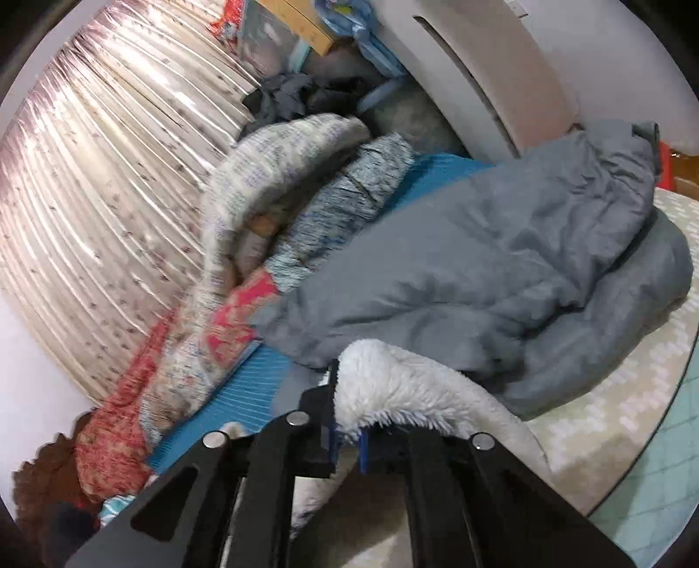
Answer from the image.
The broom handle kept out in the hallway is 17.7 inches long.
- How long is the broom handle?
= The broom handle is 17.7 inches long.
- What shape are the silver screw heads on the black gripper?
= The silver screw heads are round.
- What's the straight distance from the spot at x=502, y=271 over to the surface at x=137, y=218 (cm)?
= 137.4
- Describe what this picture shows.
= A tilted view of a cluttered room shows a black gripper at a fluffy white item, with a big grey bundle of fabric, patterned cloths and a pale curtain beyond it.
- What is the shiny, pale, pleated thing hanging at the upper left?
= A curtain
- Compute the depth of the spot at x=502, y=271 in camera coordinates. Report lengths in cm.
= 15.4
